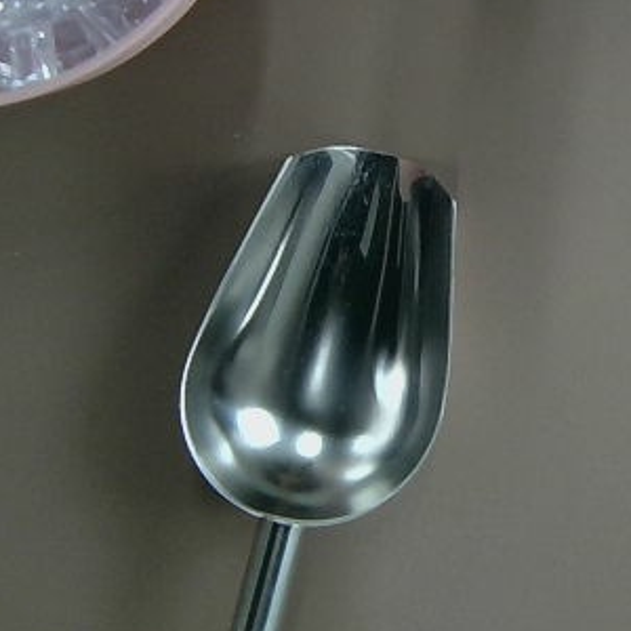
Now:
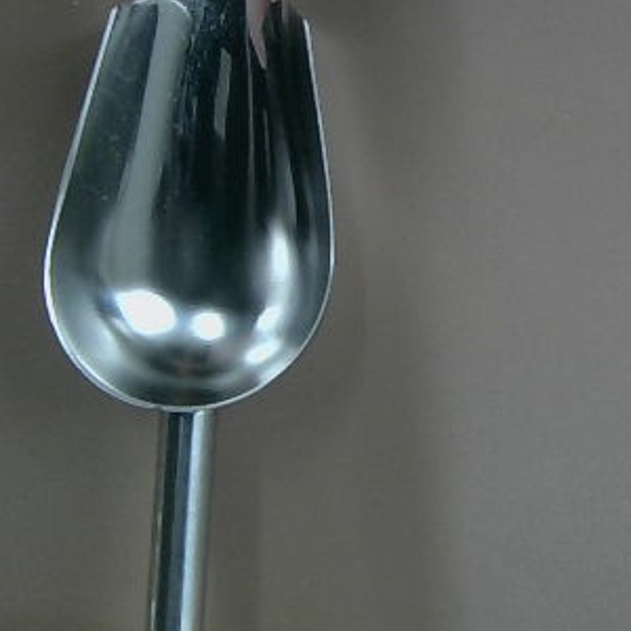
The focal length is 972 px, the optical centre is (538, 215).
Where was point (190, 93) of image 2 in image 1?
[337, 239]
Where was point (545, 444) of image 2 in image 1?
[567, 589]
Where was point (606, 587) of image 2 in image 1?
out of view
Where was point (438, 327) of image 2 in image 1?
[496, 472]
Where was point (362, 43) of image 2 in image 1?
[482, 220]
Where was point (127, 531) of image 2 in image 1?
[169, 619]
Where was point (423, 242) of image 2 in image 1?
[499, 397]
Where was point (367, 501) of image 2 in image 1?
[401, 619]
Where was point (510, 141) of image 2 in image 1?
[588, 325]
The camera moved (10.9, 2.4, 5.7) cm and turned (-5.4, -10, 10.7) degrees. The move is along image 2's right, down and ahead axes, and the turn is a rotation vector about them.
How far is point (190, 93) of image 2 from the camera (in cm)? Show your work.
In image 1: (337, 239)
Lens distortion: small
Without the rotation = (337, 239) rotated by (5.4, 10, -10.7) degrees = (508, 169)
Parallax in x = 508 - 190 = 318 px
Pixels from centre = 508 - 538 = -30 px
Depth = (focal length * move right - pixels from centre * move ahead) / parallax = (972 * 10.9 - (-30) * 5.7) / 318 = (10594.8 - (-171)) / 318 = 10765.8 / 318 = 33.9 cm
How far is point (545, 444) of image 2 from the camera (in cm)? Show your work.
In image 1: (567, 589)
Lens distortion: small
Without the rotation = (567, 589) rotated by (5.4, 10, -10.7) degrees = (796, 468)
Parallax in x = 796 - 545 = 251 px
Pixels from centre = 796 - 538 = 258 px
Depth = (focal length * move right - pixels from centre * move ahead) / parallax = (972 * 10.9 - 258 * 5.7) / 251 = (10594.8 - 1470.6) / 251 = 9124.2 / 251 = 36.4 cm
